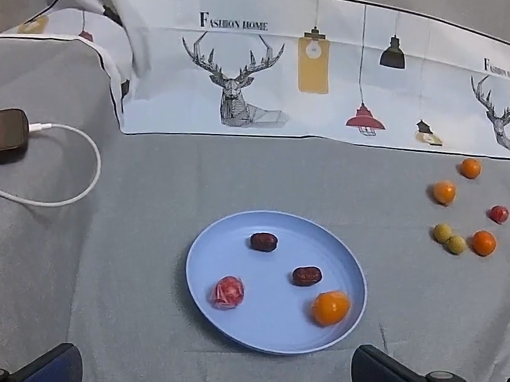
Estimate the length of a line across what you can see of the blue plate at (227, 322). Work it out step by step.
True size ≈ 19.9 cm
Edge pixels: (185, 268), (366, 297)
Size in the image = √((366 - 185)² + (297 - 268)²) = 183 px
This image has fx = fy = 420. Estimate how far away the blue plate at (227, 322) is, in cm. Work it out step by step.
Distance from the camera = focal length × true size / size in the image = 420 × 19.9 / 183 = 45.7 cm
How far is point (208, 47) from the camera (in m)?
0.695
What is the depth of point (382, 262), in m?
0.499
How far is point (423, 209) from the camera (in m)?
0.581
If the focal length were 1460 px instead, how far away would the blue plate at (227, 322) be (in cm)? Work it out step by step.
Distance from the camera = focal length × true size / size in the image = 1460 × 19.9 / 183 = 158.8 cm
